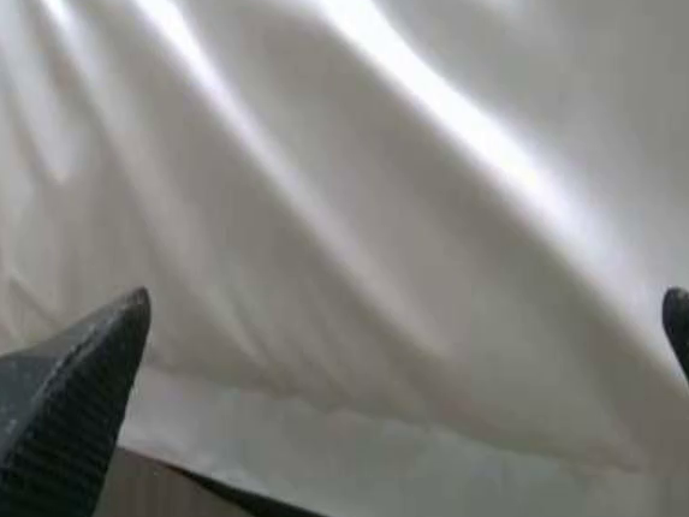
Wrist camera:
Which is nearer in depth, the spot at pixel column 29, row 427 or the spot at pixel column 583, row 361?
the spot at pixel column 29, row 427
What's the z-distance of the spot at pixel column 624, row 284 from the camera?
Approximately 6.6 in.
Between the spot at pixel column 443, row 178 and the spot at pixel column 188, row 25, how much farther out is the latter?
1.9 in.
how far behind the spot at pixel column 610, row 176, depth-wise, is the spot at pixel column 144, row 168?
Roughly 3.6 in.
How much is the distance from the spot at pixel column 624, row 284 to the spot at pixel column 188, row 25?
I get 7.0 in.
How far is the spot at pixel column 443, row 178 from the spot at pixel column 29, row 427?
They're about 5.5 in apart.
